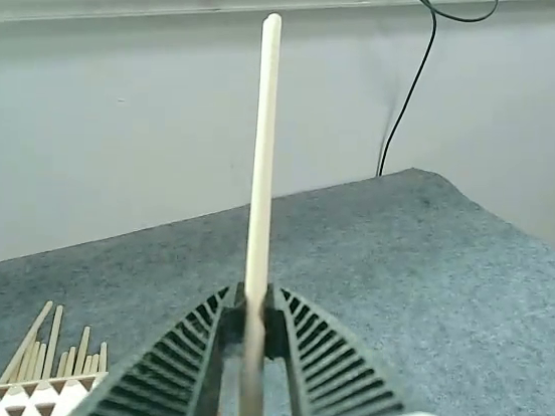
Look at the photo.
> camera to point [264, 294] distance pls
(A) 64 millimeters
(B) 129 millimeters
B
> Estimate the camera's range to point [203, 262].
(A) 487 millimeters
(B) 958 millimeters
A
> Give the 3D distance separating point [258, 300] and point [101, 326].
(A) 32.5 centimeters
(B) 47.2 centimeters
A
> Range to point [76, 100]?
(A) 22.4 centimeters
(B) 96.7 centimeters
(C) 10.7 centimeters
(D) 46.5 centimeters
D
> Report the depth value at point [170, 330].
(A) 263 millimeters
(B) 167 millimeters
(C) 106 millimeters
C
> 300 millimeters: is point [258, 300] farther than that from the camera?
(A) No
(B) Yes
A
